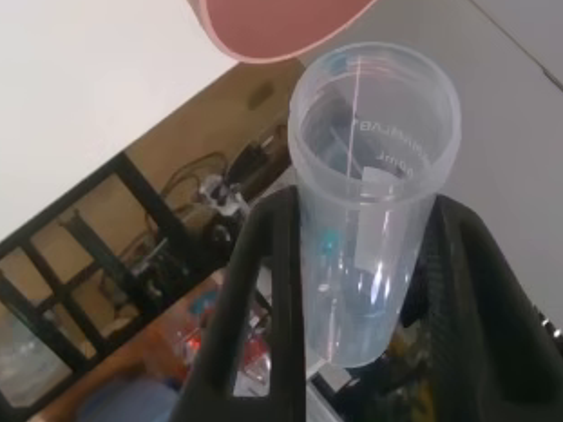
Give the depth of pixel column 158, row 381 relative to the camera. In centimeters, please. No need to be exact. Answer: The estimated depth of pixel column 158, row 381 from the camera is 98 cm.
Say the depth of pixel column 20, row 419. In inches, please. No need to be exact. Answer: Looking through the camera, pixel column 20, row 419 is about 33 in away.
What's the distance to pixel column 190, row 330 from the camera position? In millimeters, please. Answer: The depth of pixel column 190, row 330 is 967 mm.
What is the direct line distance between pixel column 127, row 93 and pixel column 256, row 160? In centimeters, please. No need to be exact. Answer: The distance separating pixel column 127, row 93 and pixel column 256, row 160 is roughly 164 cm.
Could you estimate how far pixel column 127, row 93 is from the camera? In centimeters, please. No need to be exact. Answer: The range from the camera to pixel column 127, row 93 is 36 cm.
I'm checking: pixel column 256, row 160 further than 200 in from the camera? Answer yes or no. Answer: no
